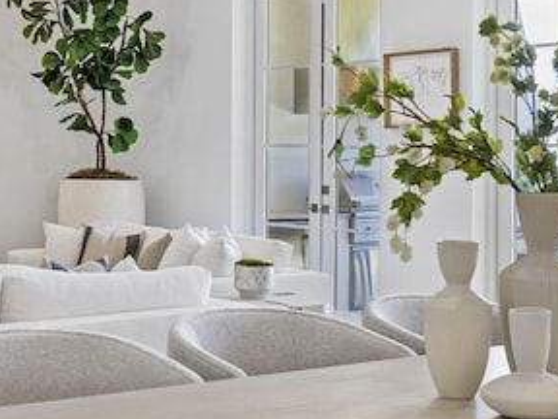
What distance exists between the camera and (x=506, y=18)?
650cm

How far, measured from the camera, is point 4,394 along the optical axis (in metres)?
2.54

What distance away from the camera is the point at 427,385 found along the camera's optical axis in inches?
99.8

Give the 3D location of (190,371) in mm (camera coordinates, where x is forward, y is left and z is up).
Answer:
(2671, 189, -346)

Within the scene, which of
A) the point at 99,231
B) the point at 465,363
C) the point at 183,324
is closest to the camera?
the point at 465,363

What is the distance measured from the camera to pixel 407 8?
6.95m

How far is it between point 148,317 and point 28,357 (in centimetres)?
185

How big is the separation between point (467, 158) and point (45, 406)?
3.06 ft

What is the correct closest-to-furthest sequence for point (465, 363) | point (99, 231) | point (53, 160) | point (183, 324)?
point (465, 363) < point (183, 324) < point (99, 231) < point (53, 160)

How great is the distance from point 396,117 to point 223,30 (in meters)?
1.75

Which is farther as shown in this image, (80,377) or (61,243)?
(61,243)

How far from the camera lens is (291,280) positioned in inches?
234

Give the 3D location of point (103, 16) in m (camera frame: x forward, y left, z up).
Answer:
(8.17, 1.17, 1.28)

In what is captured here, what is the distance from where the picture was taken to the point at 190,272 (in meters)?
4.69

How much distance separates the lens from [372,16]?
7469 millimetres

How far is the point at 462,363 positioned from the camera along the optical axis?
2.38 metres

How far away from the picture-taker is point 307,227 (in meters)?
7.93

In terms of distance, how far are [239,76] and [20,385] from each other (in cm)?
591

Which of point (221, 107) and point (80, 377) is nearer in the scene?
point (80, 377)

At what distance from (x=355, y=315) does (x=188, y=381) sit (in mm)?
4985

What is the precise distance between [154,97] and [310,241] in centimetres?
188

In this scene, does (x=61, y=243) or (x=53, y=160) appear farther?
(x=53, y=160)

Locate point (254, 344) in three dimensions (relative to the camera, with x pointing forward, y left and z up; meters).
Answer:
(3.02, 0.06, -0.33)
